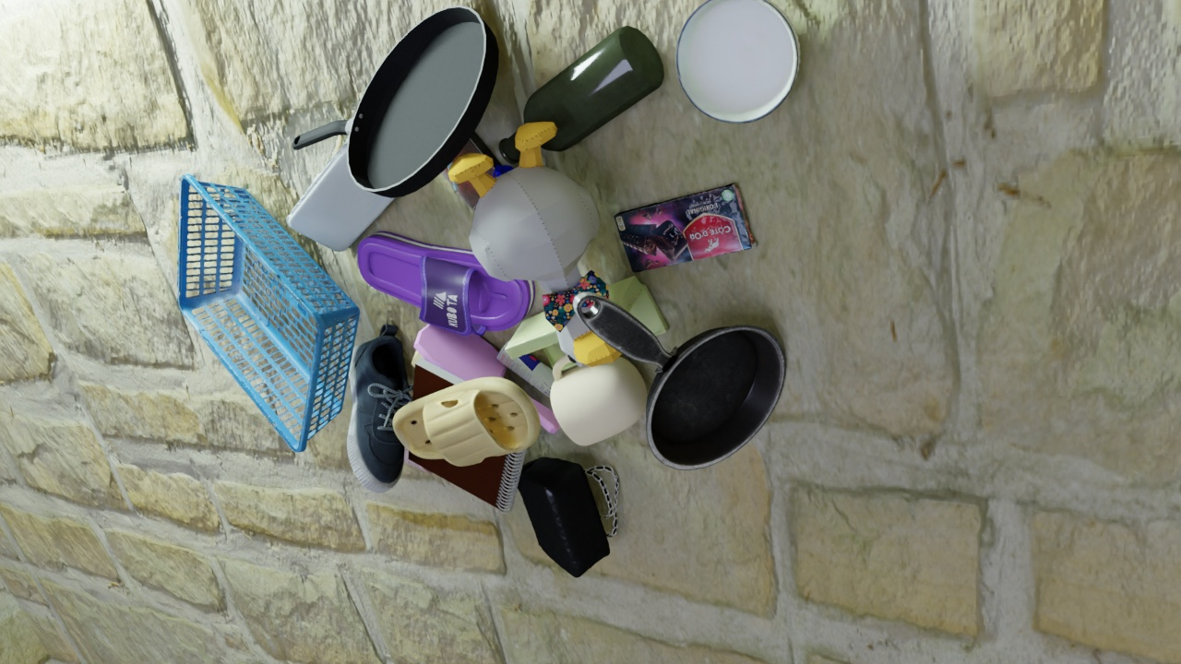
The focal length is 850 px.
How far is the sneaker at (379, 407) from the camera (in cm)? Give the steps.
Opposite edges: (387, 324), (373, 492)
Real size across the line of sight ≈ 24.0 cm
Size in pixels = sqrt((387 - 373)^2 + (492 - 324)^2) = 169 px
Distance = focal length * real size / size in pixels = 850 * 24.0 / 169 = 120.7 cm
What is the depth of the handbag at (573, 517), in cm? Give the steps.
Opposite edges: (573, 462), (573, 577)
Real size across the line of sight ≈ 16.2 cm
Size in pixels = 577 - 462 = 115 px
Distance = focal length * real size / size in pixels = 850 * 16.2 / 115 = 119.7 cm
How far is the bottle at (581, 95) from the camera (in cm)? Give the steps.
Opposite edges: (501, 154), (654, 46)
Real size across the line of sight ≈ 20.2 cm
Size in pixels = sqrt((654 - 501)^2 + (154 - 46)^2) = 187 px
Distance = focal length * real size / size in pixels = 850 * 20.2 / 187 = 91.8 cm
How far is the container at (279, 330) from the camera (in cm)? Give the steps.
Opposite edges: (181, 197), (344, 400)
Real size across the line of sight ≈ 37.5 cm
Size in pixels = sqrt((344 - 181)^2 + (400 - 197)^2) = 260 px
Distance = focal length * real size / size in pixels = 850 * 37.5 / 260 = 122.6 cm
